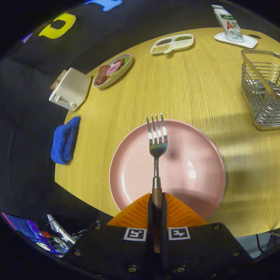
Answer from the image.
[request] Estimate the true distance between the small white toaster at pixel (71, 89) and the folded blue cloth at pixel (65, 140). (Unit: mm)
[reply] Just about 251 mm.
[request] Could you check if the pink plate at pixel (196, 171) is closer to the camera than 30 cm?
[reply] yes
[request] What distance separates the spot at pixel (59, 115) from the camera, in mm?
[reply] Roughly 709 mm.
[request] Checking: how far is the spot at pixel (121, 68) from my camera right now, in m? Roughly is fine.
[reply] I'd estimate 0.36 m.
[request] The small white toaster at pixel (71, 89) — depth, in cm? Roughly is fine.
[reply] Roughly 45 cm.
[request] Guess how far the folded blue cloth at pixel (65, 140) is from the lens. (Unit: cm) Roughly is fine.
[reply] Estimated at 41 cm.
